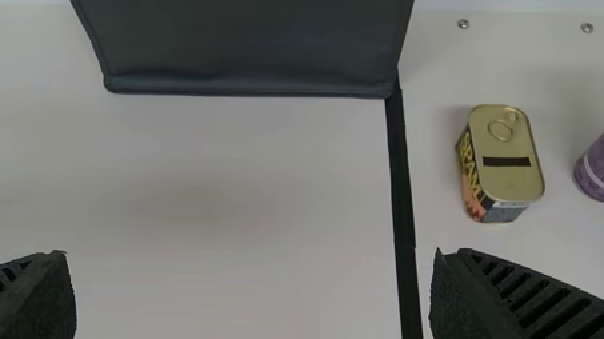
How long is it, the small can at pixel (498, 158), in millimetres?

109 mm

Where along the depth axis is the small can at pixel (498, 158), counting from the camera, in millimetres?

462 mm

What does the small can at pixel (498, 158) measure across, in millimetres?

67 mm

